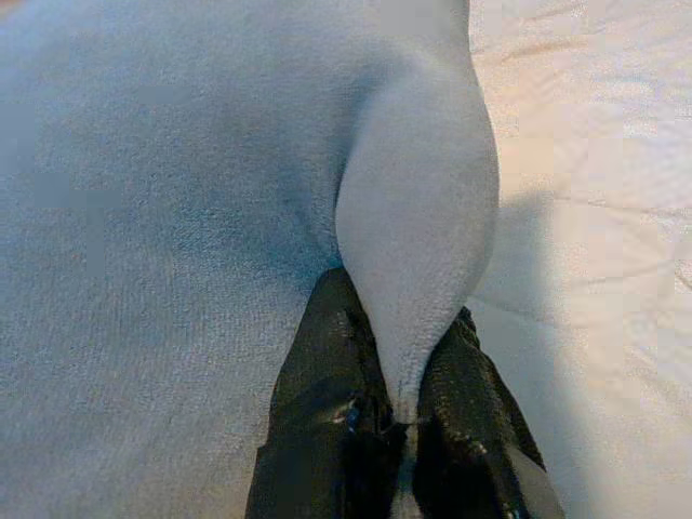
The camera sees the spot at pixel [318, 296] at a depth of 8 cm.
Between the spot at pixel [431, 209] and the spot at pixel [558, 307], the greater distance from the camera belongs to the spot at pixel [558, 307].
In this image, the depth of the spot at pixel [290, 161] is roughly 10 cm.
